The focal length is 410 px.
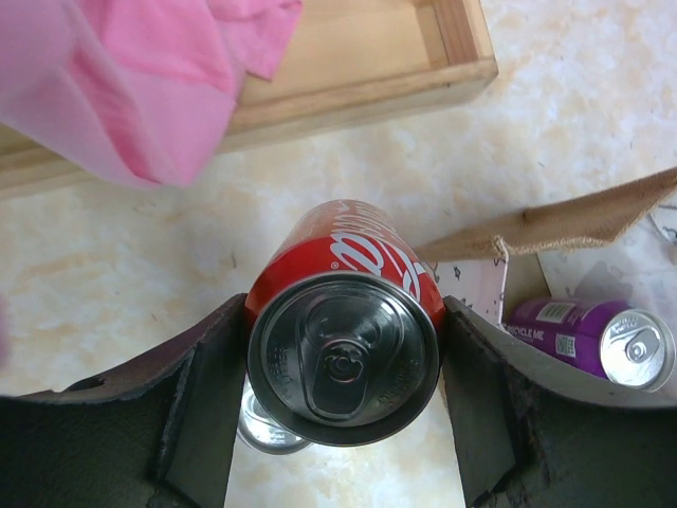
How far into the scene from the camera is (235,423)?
12.2 cm

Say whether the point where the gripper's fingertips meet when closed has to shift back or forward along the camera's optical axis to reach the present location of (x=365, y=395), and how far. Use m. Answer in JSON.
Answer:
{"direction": "back", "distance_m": 0.030}

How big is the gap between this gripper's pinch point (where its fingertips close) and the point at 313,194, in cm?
22.2

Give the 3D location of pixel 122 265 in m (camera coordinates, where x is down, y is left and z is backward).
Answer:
(0.009, 0.179, -0.332)

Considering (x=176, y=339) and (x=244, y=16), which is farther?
(x=244, y=16)

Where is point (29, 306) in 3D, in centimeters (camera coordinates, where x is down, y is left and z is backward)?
(4.1, 24.7, -32.0)

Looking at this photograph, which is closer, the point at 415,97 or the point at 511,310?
the point at 415,97

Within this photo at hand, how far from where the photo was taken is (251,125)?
0.307 meters

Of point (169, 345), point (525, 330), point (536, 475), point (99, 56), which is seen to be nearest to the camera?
point (536, 475)

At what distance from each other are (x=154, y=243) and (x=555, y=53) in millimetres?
413

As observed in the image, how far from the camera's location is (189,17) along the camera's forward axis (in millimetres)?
289

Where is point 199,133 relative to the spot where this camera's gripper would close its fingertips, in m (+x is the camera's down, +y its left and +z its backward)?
(-0.098, 0.095, -0.119)

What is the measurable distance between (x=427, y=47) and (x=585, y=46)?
0.166m

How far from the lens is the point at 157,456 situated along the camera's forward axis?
2.83 inches

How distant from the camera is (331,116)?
0.331 meters

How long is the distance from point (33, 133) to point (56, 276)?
0.209 metres

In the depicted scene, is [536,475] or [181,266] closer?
[536,475]

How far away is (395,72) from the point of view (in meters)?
0.370

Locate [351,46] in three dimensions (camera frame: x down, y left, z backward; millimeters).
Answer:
(-186, -7, -367)

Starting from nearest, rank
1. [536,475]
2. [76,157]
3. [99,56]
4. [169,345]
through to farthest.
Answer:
[536,475] → [169,345] → [99,56] → [76,157]

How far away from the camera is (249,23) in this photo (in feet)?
1.141

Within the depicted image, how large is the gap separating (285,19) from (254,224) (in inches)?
7.03

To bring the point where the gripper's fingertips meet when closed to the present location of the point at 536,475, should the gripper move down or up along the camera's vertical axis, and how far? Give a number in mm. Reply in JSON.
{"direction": "down", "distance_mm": 19}

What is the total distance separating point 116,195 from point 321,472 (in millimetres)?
284

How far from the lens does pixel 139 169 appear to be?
0.670ft

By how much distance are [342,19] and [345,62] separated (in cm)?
4.1

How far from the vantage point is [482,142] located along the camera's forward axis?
0.383m
